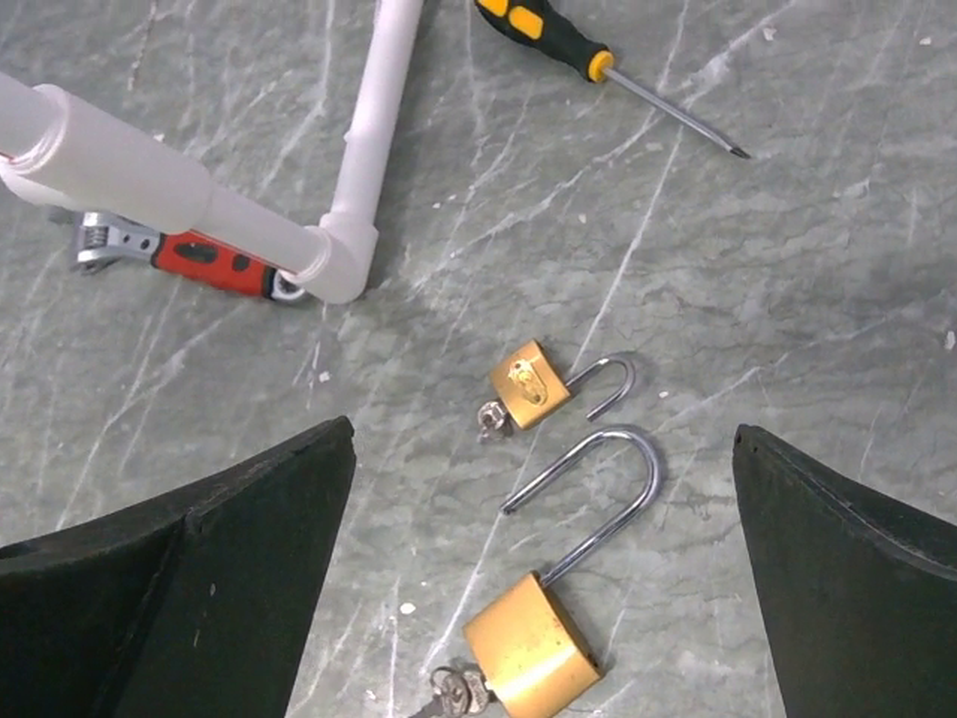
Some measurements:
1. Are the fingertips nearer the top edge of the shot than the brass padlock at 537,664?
Yes.
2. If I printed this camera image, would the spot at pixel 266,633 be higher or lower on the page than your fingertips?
Lower.
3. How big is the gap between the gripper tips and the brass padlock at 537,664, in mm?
About 184mm.
